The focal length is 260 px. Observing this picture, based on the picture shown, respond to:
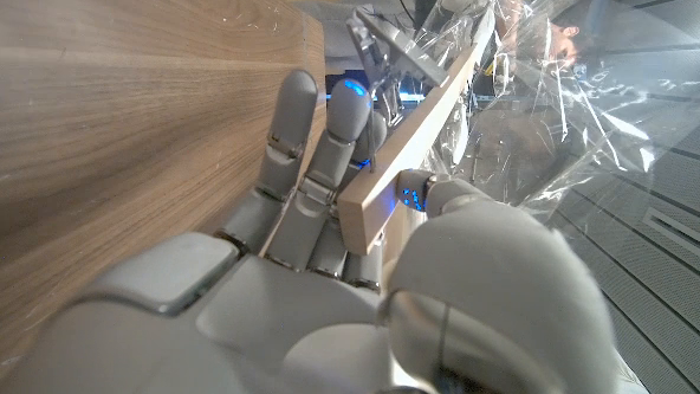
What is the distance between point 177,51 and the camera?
0.901ft

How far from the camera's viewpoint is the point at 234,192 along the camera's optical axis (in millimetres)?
385

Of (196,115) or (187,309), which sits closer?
(187,309)

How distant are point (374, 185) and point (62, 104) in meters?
0.22

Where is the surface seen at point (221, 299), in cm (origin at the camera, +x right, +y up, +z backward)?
(-3.2, -2.4, -6.5)

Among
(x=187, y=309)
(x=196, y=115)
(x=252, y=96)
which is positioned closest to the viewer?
(x=187, y=309)

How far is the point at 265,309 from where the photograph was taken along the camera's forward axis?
0.218 feet

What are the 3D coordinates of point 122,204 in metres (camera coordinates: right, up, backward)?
(-0.191, -0.006, -0.217)

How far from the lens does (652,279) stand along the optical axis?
1334mm

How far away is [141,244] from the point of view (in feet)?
0.77

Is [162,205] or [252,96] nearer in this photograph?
[162,205]

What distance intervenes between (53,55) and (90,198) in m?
0.09

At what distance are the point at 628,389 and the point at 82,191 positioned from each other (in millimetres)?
1035

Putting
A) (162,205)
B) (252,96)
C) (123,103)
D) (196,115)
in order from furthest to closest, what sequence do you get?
(252,96), (196,115), (162,205), (123,103)

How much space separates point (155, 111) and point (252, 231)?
0.23 m

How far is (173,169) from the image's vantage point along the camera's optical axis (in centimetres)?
27.1

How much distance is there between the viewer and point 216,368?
51mm

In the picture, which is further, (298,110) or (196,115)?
(196,115)

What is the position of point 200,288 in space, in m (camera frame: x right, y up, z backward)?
(-0.038, -0.022, -0.066)

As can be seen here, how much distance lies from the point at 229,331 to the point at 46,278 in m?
0.20

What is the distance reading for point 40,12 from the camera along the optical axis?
0.538 ft

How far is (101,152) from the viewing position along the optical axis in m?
0.20

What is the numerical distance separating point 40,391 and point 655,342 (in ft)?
6.56
